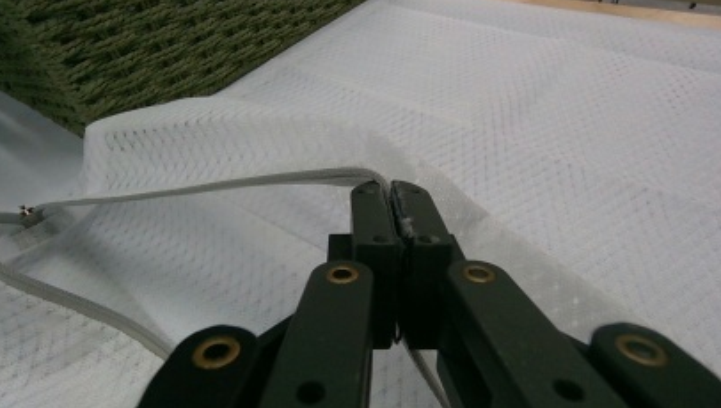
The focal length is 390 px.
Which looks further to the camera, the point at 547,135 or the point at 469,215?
the point at 547,135

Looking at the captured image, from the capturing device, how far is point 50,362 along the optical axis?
0.159 m

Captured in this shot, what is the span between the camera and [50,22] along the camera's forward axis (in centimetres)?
20.1

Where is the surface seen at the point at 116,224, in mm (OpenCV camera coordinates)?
(-132, 11, 208)

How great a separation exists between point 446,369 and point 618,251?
13.6cm

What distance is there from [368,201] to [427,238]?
2.2 centimetres

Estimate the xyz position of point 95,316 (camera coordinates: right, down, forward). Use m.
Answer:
(-0.117, 0.050, 0.171)

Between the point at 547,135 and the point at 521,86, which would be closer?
the point at 547,135

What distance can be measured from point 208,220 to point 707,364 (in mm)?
216

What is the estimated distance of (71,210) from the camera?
21.9cm

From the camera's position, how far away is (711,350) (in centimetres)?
13.7

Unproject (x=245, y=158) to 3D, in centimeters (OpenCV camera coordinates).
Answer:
(-5.2, -2.1, 17.6)

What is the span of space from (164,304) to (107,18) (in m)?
0.168

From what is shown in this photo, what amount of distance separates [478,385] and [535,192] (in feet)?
0.508

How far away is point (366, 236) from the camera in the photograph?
82mm

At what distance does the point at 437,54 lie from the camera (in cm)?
30.4

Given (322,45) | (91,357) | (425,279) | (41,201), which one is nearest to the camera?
(425,279)

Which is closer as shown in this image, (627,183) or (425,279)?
(425,279)

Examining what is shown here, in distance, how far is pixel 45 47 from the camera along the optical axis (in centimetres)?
20.4

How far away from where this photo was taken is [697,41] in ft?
0.937

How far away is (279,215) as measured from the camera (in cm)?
19.8

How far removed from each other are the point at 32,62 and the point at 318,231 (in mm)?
200

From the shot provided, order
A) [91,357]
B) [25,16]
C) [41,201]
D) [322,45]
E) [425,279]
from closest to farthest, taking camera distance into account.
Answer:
[425,279] < [91,357] < [25,16] < [41,201] < [322,45]
